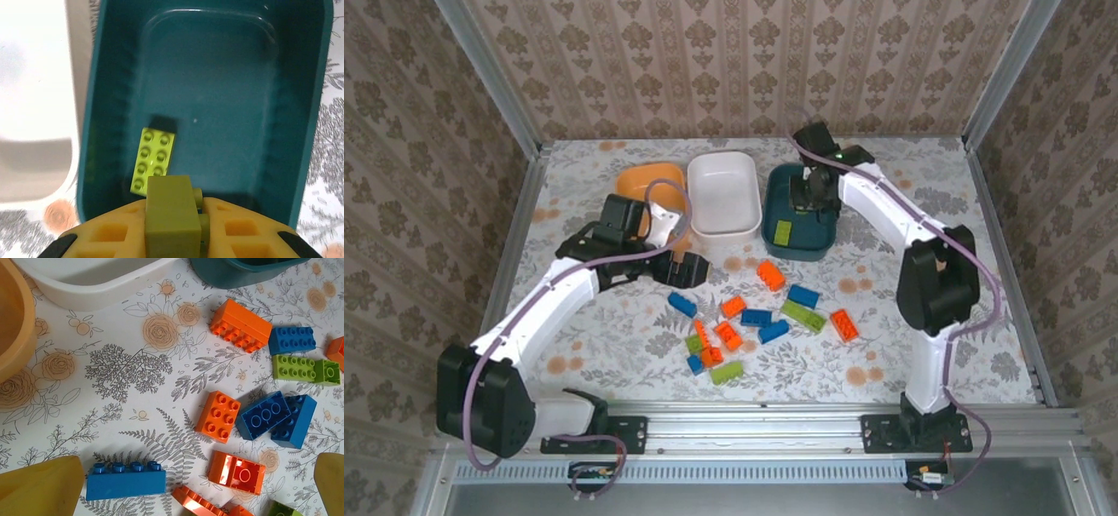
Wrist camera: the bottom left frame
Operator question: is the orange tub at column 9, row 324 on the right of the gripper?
nope
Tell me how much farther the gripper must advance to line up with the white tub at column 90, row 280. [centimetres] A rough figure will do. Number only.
19
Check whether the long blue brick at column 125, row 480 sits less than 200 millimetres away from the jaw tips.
yep
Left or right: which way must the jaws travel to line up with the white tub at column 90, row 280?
left
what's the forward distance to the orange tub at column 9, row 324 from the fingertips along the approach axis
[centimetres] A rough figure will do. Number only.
13
